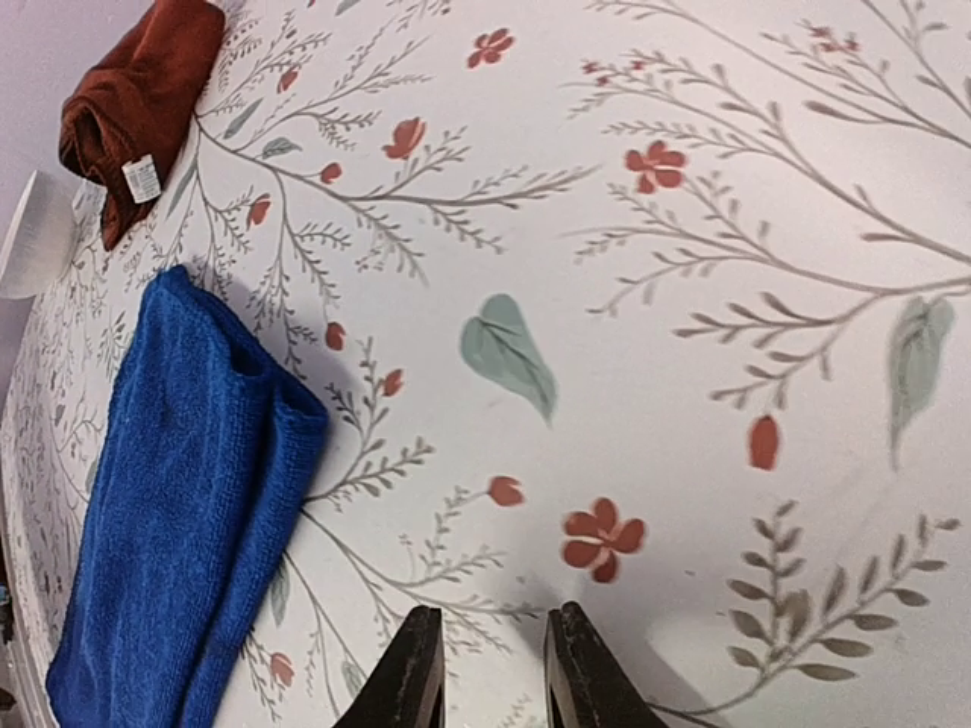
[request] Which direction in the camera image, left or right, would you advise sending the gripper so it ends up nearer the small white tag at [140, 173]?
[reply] left
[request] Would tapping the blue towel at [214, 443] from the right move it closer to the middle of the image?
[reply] no
